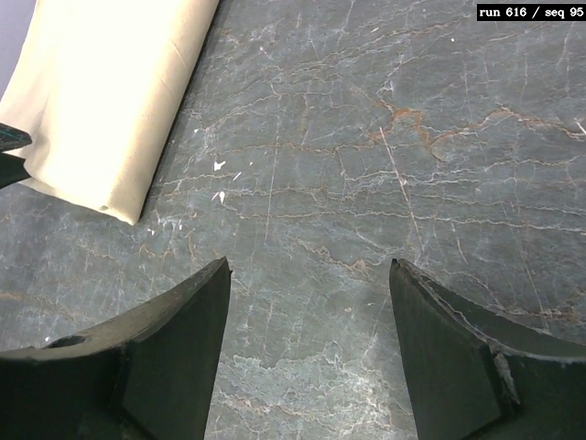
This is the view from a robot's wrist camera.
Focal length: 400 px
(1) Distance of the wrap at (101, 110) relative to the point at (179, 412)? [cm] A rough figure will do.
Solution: 30
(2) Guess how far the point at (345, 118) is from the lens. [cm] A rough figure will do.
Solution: 23
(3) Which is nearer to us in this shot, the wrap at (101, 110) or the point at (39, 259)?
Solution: wrap at (101, 110)
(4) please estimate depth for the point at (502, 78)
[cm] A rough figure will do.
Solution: 18
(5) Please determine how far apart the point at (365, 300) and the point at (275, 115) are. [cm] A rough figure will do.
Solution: 14
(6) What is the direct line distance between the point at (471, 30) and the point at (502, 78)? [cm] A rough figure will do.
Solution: 3
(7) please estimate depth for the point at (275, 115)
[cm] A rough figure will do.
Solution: 26
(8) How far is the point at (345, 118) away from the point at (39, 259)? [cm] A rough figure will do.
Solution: 35
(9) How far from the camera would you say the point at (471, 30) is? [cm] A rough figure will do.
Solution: 20
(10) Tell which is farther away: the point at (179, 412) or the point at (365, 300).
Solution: point at (365, 300)
